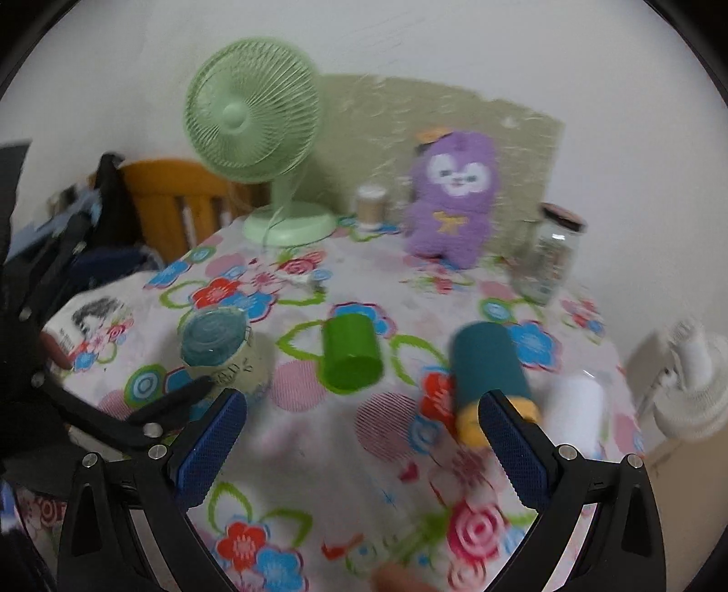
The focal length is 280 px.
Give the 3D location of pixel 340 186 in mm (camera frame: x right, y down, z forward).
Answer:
(-40, -241, 500)

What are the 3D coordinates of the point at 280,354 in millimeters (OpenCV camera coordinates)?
(-77, 41, 259)

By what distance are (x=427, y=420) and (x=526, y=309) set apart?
24.0 centimetres

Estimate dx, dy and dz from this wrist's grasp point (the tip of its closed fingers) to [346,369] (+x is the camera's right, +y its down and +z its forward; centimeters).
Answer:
(-1.3, 0.8, 8.8)

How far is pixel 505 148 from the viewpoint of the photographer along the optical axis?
36.3 centimetres

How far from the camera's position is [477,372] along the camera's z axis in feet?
0.663

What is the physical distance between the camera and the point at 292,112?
10.56 inches

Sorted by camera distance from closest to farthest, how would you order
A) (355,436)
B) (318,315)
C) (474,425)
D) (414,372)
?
(474,425)
(355,436)
(414,372)
(318,315)

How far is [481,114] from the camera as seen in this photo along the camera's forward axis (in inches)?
13.46

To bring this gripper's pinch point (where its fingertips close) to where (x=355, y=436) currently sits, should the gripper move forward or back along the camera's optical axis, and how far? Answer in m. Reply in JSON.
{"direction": "forward", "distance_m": 0.074}

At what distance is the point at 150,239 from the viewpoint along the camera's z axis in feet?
2.354

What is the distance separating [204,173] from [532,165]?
0.672 meters

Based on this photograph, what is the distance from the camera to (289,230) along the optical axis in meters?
0.423

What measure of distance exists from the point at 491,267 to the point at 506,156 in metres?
0.196

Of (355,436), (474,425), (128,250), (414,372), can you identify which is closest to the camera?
(128,250)

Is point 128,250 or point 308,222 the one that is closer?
point 128,250

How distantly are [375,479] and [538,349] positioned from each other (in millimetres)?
245

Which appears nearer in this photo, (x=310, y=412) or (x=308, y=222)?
(x=310, y=412)

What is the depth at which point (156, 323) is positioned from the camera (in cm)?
27.1

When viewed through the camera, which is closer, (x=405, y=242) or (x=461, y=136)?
(x=461, y=136)

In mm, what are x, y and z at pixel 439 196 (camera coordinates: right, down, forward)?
(113, -166, 370)

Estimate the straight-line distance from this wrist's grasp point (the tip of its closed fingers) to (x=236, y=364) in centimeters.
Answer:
9.9

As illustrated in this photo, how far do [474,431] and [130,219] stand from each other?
3.341ft

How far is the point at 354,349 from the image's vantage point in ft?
0.701

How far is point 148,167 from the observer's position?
1.775ft

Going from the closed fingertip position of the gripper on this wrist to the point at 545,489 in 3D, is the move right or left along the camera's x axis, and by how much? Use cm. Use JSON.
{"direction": "right", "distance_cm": 5.1}

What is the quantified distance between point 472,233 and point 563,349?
0.209m
